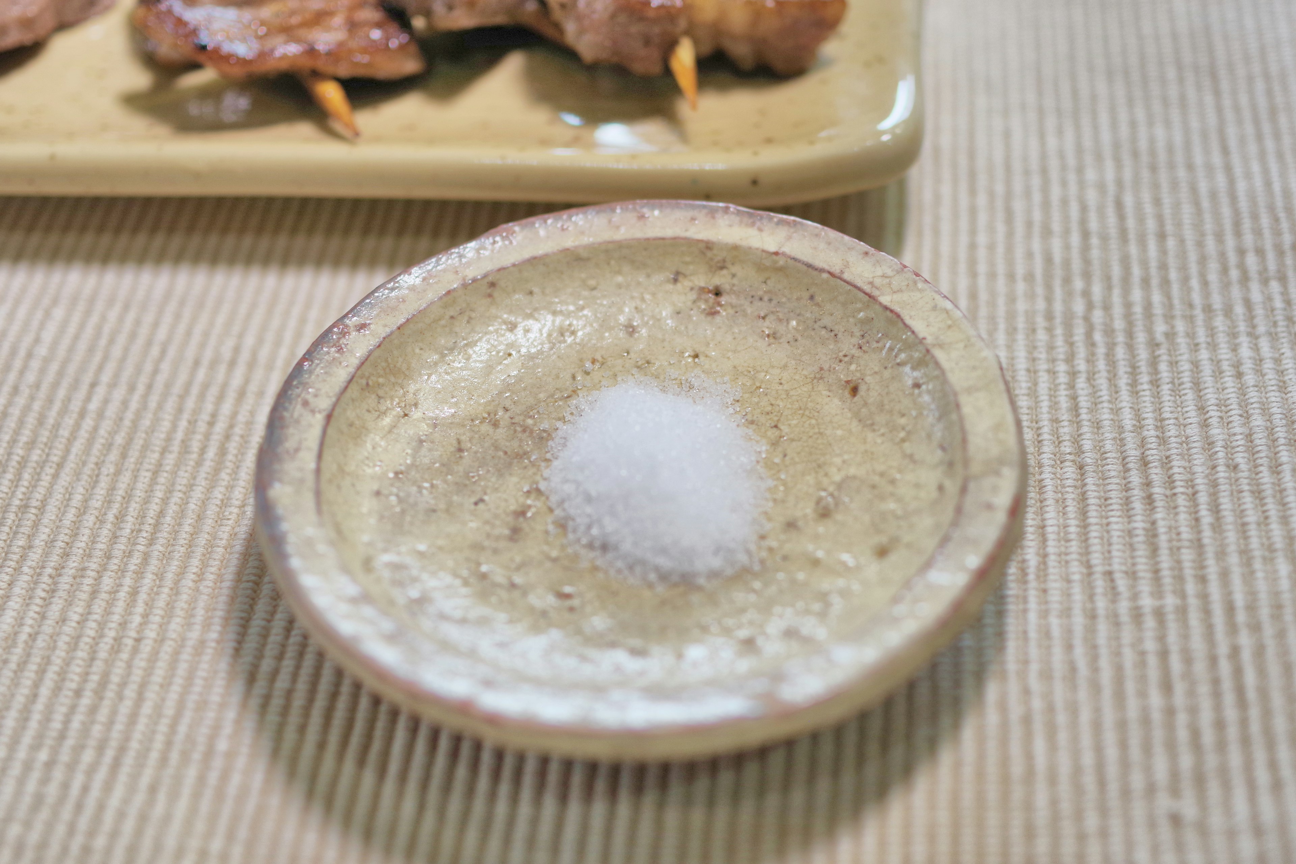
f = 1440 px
Q1. depth of the pile of white salt
Report lengths in cm.
A1. Approx. 17.6 centimeters.

Q2. Find the true width of the pile of white salt. Report lengths in cm.
A2. Approx. 2.6 centimeters.

Q3. what is distance of the small ceramic dish to the camera
Report lengths in cm.
A3. Approx. 17.4 centimeters.

Q4. Edge to edge, how wide is the small ceramic dish in cm?
A4. Approx. 9.3 centimeters.

